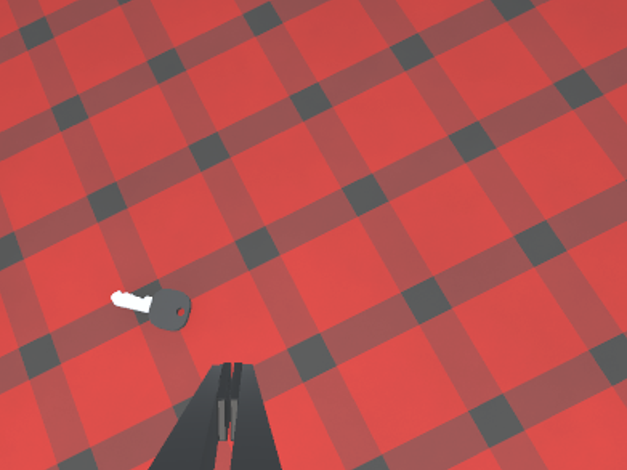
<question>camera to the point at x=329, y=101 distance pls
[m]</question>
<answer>It's 0.317 meters away.</answer>
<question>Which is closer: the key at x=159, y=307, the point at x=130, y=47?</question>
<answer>The key at x=159, y=307 is closest.</answer>
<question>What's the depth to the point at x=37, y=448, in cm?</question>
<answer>27.0 centimeters.</answer>
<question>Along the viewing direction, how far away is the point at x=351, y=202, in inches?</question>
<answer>I'd estimate 11.8 inches.</answer>
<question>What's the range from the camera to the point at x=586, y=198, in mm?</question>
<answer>Depth: 295 millimeters.</answer>
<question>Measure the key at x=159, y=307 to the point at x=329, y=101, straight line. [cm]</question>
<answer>Looks like 13.4 centimeters.</answer>
